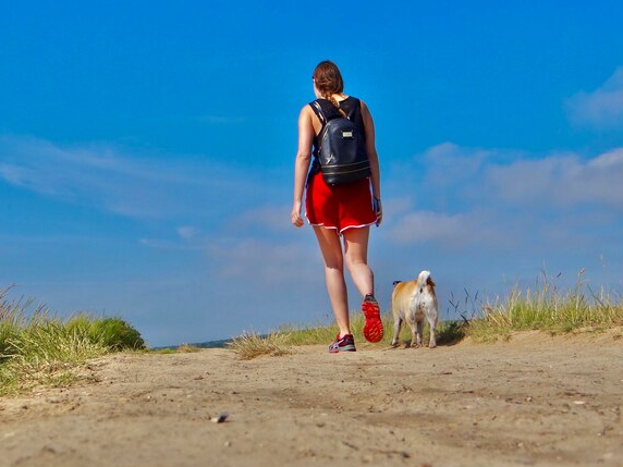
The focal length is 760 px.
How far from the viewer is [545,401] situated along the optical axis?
4347 millimetres

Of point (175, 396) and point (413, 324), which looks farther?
point (413, 324)

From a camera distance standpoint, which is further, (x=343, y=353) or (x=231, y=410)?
(x=343, y=353)

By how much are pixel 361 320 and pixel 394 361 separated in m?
5.45

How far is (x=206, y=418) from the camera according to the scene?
387cm

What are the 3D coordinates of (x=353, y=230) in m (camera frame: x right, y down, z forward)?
(0.46, -0.04, 8.29)

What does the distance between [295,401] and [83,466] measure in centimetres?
182

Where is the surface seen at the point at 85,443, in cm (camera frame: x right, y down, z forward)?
(-99, 92, 334)

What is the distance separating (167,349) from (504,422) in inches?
348

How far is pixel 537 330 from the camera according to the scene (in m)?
8.96

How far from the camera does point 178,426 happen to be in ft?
11.8

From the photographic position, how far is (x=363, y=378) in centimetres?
547

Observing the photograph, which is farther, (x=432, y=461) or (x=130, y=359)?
(x=130, y=359)

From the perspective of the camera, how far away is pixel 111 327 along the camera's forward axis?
10891 mm

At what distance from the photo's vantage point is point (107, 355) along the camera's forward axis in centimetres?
838

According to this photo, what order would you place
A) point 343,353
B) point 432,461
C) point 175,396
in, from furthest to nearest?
point 343,353 → point 175,396 → point 432,461

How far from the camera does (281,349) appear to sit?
797cm

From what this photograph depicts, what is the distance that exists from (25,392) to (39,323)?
5174 mm

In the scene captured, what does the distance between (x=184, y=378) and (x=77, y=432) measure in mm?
2256

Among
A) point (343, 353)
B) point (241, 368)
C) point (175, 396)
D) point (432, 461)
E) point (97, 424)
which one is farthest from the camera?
point (343, 353)

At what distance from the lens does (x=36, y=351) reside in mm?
8596

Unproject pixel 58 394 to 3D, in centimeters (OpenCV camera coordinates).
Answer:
(-169, 108, 508)

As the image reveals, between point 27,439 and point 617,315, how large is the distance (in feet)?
23.4
